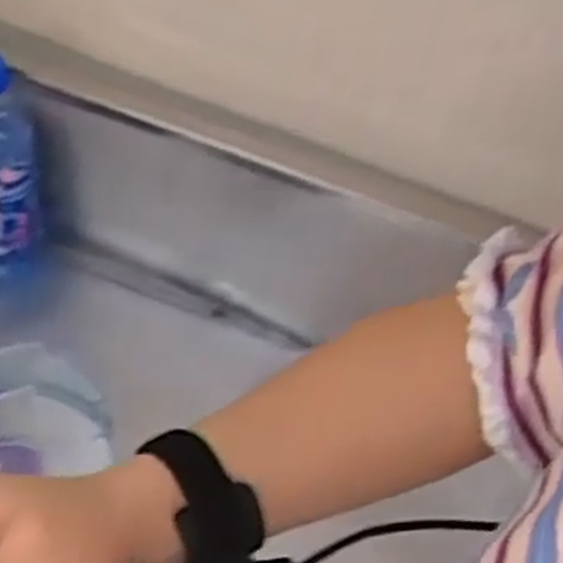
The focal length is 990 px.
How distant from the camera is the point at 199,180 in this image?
0.829 metres

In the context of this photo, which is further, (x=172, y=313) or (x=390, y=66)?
(x=172, y=313)

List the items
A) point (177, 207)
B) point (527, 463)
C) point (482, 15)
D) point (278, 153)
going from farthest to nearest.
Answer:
point (177, 207), point (278, 153), point (482, 15), point (527, 463)

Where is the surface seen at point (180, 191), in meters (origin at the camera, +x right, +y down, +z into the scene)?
(-0.086, -0.075, 0.841)

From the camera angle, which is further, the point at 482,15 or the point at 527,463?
the point at 482,15

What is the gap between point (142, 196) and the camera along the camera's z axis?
854 mm

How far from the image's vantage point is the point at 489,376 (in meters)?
0.425

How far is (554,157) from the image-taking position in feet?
2.245

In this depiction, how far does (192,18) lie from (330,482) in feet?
1.517

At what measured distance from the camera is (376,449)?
1.385ft

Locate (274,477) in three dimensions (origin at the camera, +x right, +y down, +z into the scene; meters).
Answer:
(-0.003, 0.080, 0.401)

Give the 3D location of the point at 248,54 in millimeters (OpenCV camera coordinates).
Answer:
(-27, -174, 787)

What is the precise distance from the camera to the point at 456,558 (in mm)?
566

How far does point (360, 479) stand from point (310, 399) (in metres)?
0.044

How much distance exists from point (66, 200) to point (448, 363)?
1.773 ft

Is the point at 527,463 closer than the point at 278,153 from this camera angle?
Yes

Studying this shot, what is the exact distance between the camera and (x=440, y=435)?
435 mm

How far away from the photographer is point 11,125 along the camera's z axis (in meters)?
0.817

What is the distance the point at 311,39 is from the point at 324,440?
0.432 m

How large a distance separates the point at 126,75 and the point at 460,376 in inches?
18.60

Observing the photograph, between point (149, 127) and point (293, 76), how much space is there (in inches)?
4.63

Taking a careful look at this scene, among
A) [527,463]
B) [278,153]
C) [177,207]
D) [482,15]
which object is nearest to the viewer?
[527,463]

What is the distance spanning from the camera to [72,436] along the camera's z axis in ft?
2.399
